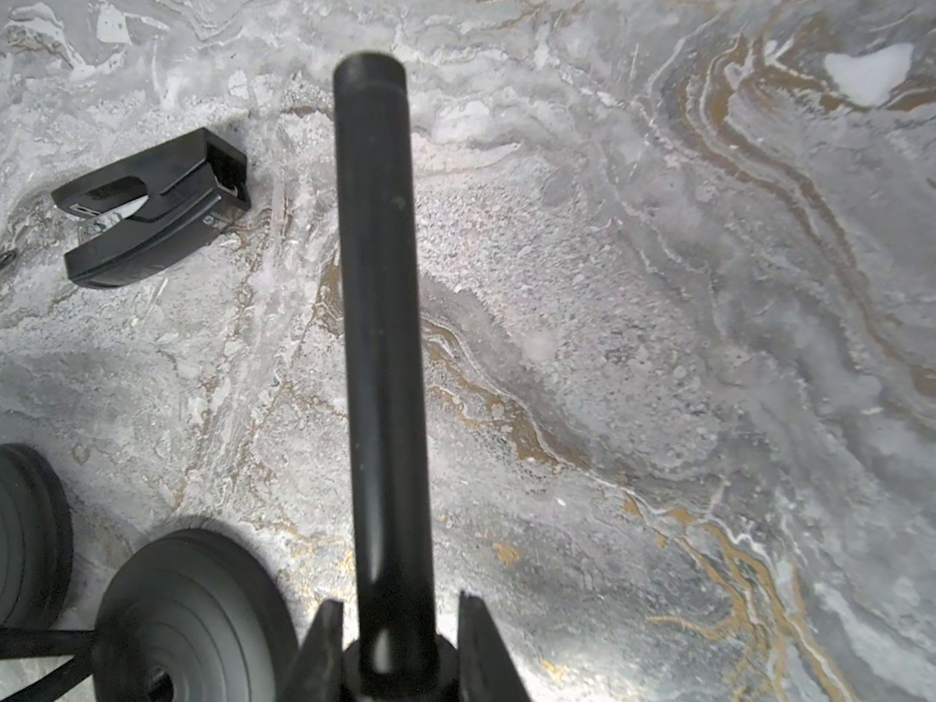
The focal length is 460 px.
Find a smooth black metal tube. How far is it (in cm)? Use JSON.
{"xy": [373, 153], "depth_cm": 7.7}
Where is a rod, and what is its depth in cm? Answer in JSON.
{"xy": [5, 260], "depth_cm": 29.6}
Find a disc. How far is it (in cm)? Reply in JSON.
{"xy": [193, 625], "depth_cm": 20.7}
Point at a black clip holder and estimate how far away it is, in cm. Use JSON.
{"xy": [189, 173], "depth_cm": 21.3}
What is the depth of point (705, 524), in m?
0.155
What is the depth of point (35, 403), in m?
0.283
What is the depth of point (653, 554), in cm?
16.0
